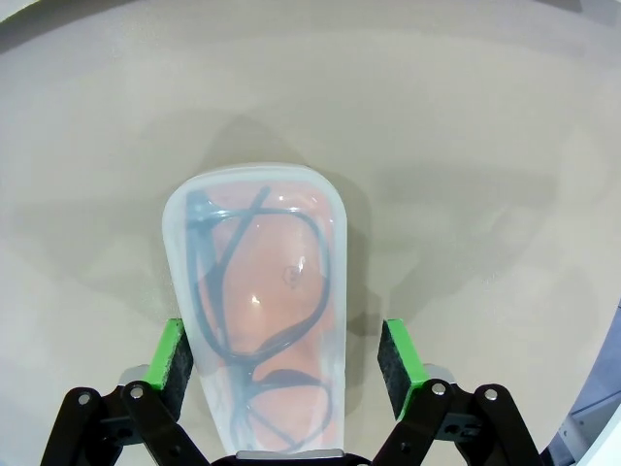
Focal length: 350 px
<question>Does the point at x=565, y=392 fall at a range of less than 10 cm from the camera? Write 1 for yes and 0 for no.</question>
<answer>0</answer>
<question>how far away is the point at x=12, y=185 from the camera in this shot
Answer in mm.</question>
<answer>121 mm, roughly.</answer>
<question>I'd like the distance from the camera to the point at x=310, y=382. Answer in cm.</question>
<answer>Close to 13.8 cm.</answer>
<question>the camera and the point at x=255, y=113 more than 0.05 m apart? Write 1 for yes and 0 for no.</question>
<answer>1</answer>
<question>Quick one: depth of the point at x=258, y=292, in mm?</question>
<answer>Roughly 124 mm from the viewpoint.</answer>
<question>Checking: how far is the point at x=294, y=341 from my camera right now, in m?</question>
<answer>That's 0.131 m.</answer>
